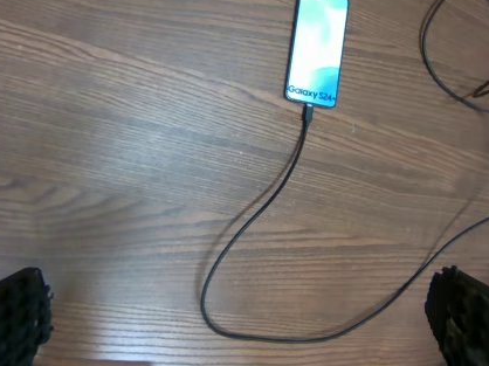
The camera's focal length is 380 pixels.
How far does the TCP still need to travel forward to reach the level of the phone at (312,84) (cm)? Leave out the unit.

41.9

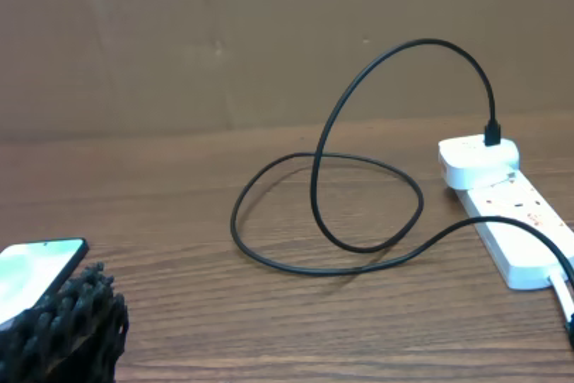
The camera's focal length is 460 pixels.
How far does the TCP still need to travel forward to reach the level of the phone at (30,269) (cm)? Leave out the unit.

22.6

